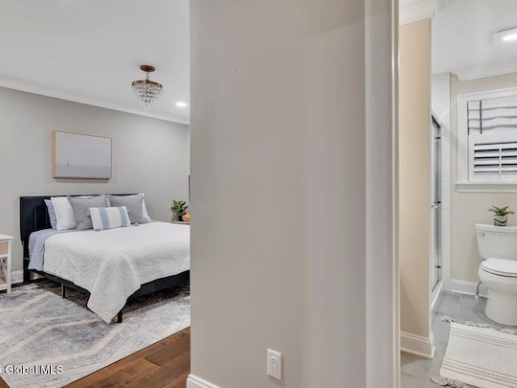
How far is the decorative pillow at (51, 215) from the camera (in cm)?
396.5
